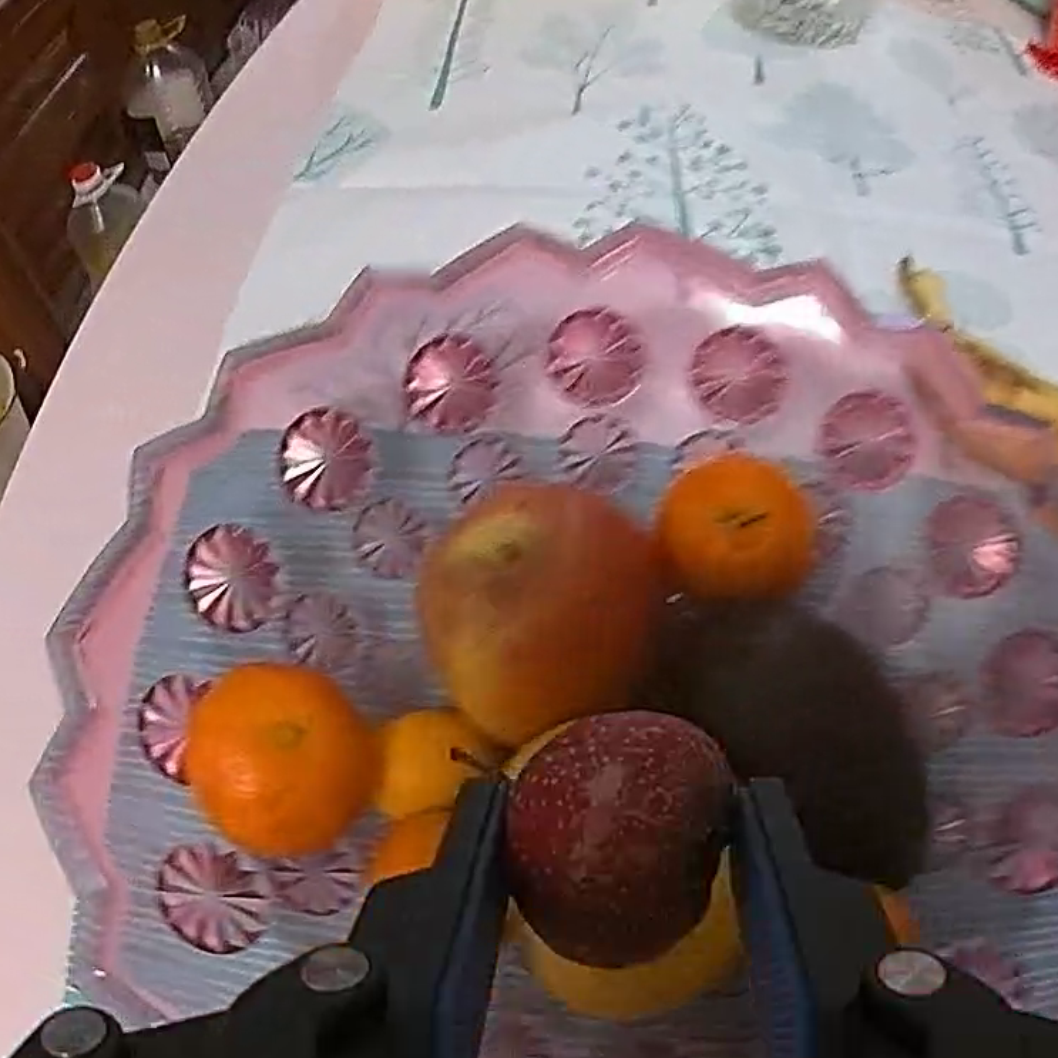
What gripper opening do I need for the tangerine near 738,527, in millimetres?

44 millimetres

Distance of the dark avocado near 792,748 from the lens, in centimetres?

19.6 centimetres

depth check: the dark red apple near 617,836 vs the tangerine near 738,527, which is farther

the tangerine

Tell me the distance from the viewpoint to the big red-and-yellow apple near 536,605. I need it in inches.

8.0 inches

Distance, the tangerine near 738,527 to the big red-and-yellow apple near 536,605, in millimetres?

58 millimetres

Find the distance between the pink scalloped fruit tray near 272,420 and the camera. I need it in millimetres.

228 millimetres

